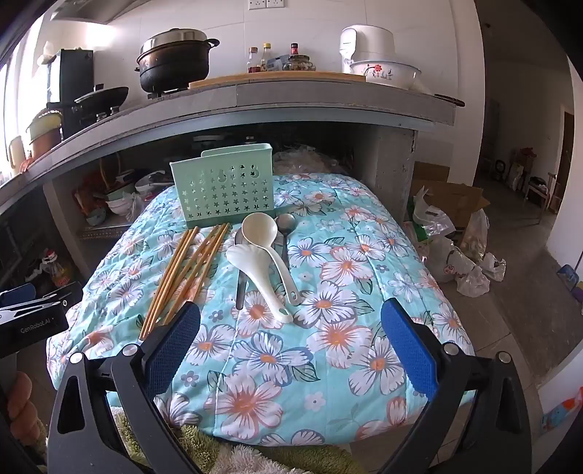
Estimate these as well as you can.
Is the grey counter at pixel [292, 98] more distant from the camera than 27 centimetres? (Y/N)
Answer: Y.
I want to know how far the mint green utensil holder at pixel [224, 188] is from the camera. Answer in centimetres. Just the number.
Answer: 38.9
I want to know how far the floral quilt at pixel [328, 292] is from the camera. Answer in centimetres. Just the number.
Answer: 27.3
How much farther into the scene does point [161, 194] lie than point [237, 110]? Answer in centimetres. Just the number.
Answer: 10.3
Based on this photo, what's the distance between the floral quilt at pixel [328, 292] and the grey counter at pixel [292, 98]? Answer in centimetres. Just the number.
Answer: 43.8
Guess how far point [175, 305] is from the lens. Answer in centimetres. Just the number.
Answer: 26.2
